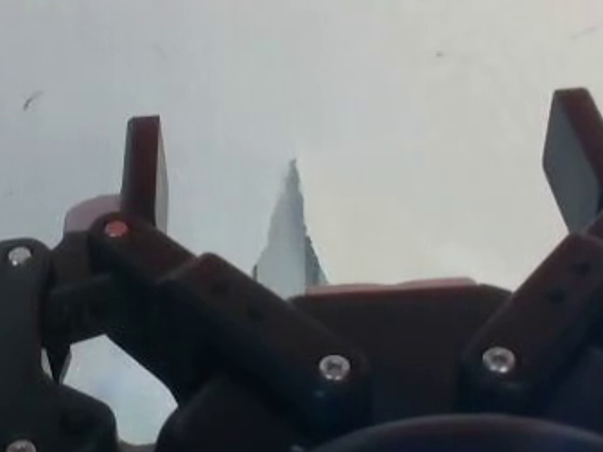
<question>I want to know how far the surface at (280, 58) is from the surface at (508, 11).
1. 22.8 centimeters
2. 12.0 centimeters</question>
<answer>2. 12.0 centimeters</answer>
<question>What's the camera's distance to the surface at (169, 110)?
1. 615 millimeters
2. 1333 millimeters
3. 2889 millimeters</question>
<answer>1. 615 millimeters</answer>
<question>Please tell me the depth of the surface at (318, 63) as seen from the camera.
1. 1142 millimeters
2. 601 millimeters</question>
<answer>2. 601 millimeters</answer>
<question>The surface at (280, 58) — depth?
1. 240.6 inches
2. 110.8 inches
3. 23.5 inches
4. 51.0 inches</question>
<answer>3. 23.5 inches</answer>
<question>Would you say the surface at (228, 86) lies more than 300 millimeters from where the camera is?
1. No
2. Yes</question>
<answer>2. Yes</answer>
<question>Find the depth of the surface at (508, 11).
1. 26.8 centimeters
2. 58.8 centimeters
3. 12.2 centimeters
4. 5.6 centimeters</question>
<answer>2. 58.8 centimeters</answer>
